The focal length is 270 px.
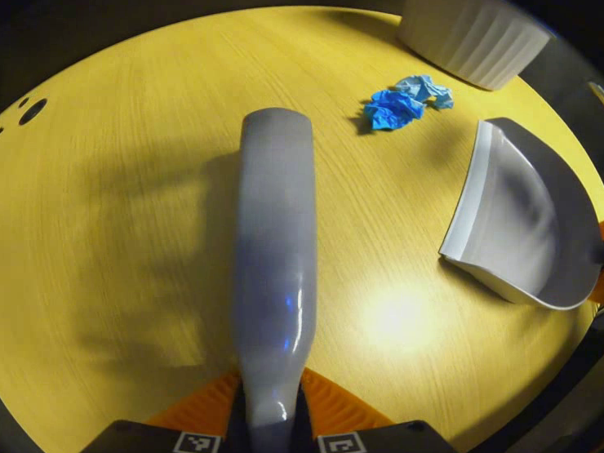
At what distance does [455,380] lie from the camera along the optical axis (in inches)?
5.77

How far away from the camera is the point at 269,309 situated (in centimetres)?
8.9

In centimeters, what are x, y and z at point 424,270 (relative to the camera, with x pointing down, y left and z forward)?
(3.2, -8.6, 16.5)

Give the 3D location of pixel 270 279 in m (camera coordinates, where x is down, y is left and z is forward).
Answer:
(0.022, 0.011, 0.092)

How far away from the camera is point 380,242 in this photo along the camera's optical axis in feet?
0.54

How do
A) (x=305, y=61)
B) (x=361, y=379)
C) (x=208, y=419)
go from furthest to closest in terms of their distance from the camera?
1. (x=305, y=61)
2. (x=361, y=379)
3. (x=208, y=419)

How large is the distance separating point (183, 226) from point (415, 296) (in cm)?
15.9

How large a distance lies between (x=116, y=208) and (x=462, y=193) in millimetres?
263

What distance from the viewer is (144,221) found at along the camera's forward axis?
14.5 cm

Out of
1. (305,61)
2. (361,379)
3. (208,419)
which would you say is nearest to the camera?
(208,419)

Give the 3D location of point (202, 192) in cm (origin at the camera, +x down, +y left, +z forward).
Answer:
(-2.6, 6.3, 15.6)

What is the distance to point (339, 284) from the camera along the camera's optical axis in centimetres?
15.4

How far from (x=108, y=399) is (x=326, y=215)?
21.4 cm

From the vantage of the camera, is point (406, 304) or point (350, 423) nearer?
point (350, 423)

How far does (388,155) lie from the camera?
0.611 ft

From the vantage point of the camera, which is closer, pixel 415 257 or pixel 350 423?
pixel 350 423

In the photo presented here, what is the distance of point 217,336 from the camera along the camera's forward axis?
0.13 metres

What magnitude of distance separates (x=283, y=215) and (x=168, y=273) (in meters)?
0.09

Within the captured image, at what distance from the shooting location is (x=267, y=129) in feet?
0.37

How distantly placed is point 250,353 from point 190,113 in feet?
0.62

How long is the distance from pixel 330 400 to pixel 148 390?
0.12m

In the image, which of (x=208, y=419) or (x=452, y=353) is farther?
(x=452, y=353)

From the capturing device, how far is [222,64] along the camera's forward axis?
0.20 metres
